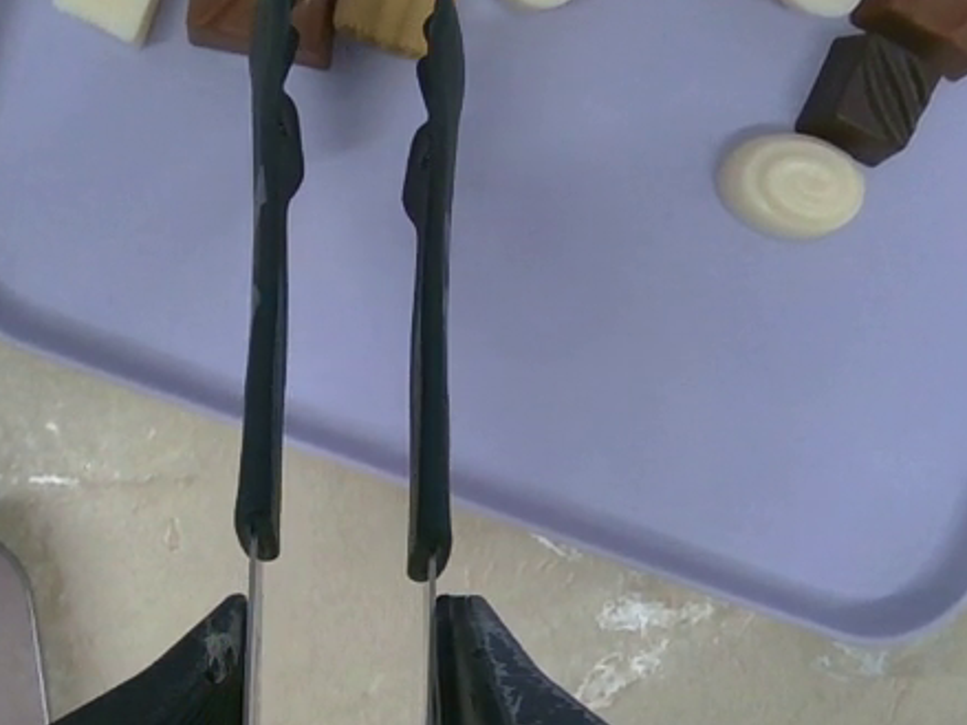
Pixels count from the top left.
- Horizontally in the image, is the lilac tray at [758, 408] on the left or the right of the dark brown square chocolate at [932, 5]? Format: JSON
- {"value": "left"}
- The dark brown square chocolate at [932, 5] is the goal: which vertical direction on screen gets the lilac tray at [758, 408] there? Format: JSON
- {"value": "up"}
